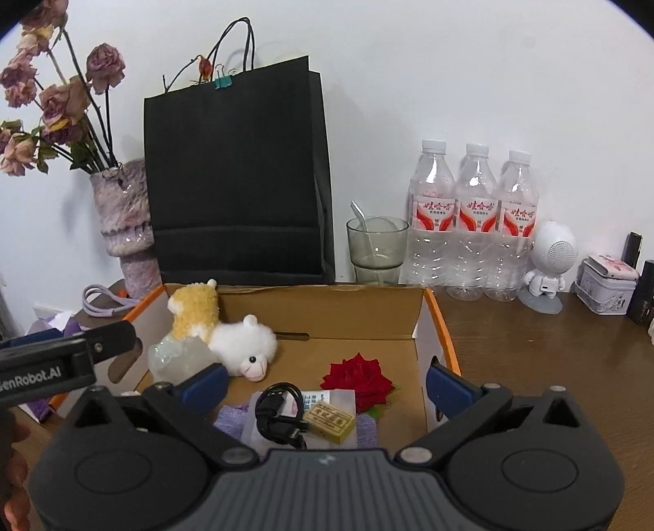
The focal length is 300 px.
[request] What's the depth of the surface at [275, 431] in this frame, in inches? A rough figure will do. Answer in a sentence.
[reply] Relative to the camera, the surface at [275, 431] sits at a depth of 7 in.
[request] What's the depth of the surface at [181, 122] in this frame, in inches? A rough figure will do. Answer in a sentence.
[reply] Relative to the camera, the surface at [181, 122] sits at a depth of 13 in.
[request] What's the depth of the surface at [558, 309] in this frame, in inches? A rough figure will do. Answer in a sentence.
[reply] Relative to the camera, the surface at [558, 309] sits at a depth of 15 in.
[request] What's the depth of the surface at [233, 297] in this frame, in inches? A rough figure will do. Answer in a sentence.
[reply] Relative to the camera, the surface at [233, 297] sits at a depth of 14 in.
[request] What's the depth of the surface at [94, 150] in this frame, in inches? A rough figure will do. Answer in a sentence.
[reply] Relative to the camera, the surface at [94, 150] sits at a depth of 13 in.
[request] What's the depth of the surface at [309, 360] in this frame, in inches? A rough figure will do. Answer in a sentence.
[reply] Relative to the camera, the surface at [309, 360] sits at a depth of 13 in.
